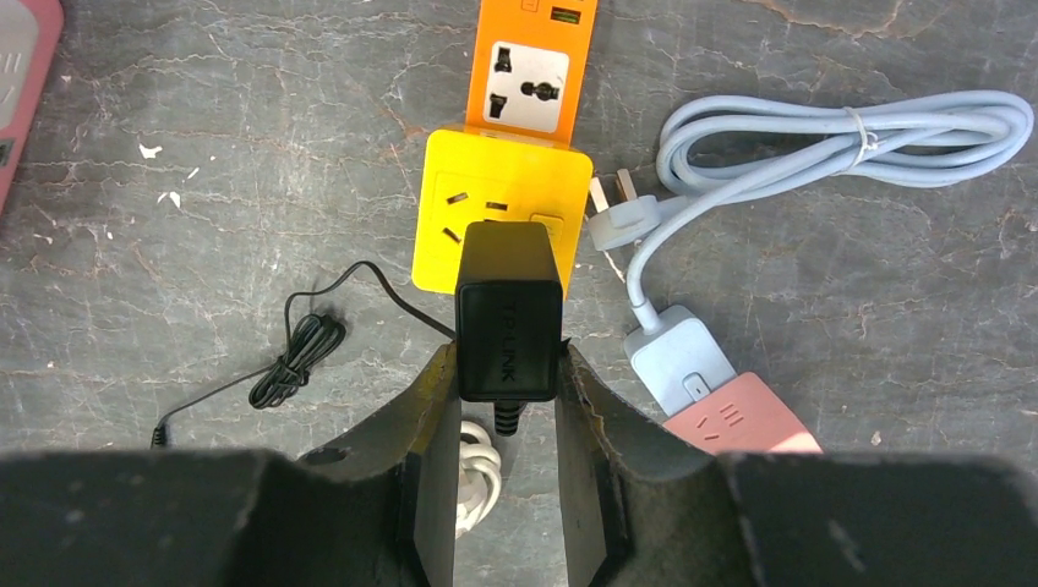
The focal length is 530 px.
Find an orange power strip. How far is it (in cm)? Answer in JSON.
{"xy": [535, 31], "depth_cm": 22.5}
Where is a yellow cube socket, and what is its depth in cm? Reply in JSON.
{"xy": [498, 176], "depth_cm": 18.5}
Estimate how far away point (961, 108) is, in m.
0.24
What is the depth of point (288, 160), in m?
0.27
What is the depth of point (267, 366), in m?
0.30
